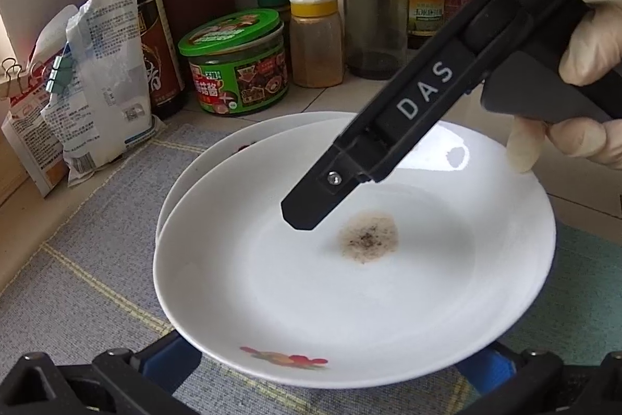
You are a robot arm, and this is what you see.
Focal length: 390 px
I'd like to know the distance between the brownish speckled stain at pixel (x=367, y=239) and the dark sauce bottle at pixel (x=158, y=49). 29.4 centimeters
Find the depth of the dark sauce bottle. 31.8 centimeters
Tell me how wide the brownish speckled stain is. 2.7 centimeters
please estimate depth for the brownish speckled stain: 17.2 centimeters
